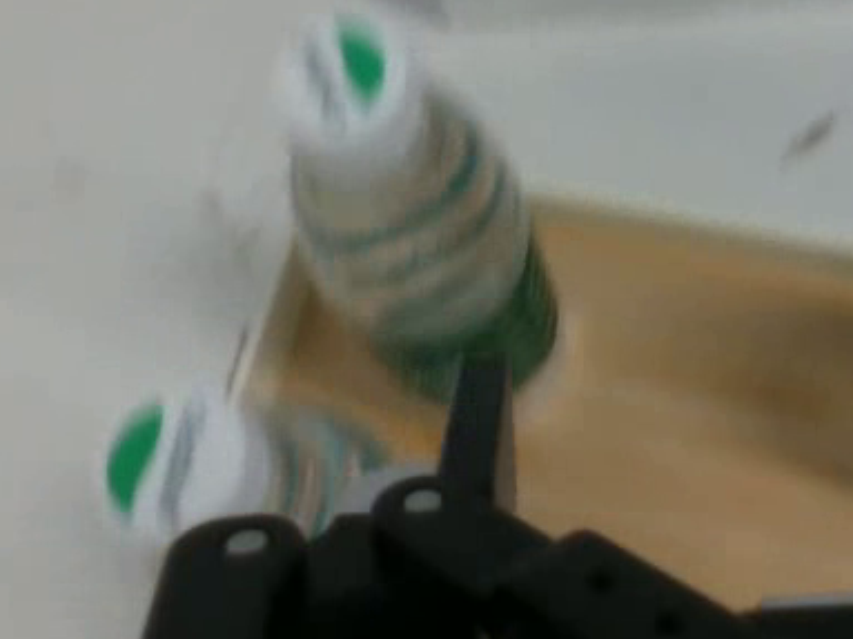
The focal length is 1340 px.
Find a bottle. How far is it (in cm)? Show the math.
Position in the image: (417, 248)
Edge pixels: (304, 260), (501, 161)
Apparent size = √((501 − 304)² + (260 − 161)²) = 220 px
True size ≈ 5.5 cm
Distance from the camera = focal length × true size ÷ apparent size = 1340 × 5.5 ÷ 220 = 33.5 cm
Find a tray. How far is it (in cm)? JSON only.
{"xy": [695, 415], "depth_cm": 44.6}
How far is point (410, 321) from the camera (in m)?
0.348
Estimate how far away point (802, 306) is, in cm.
45.7
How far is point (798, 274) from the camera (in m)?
0.460
